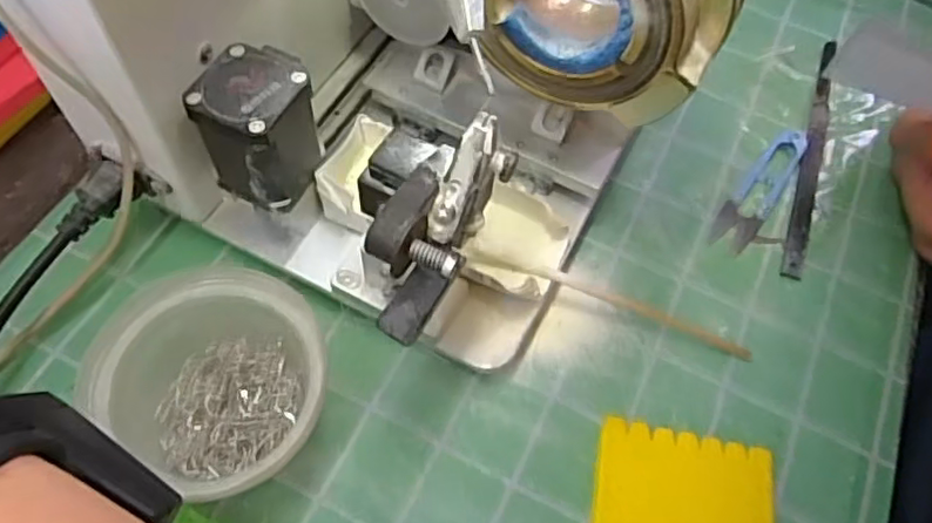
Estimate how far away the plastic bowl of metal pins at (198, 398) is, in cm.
31.3
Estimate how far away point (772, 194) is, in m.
0.41
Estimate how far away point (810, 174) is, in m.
0.43
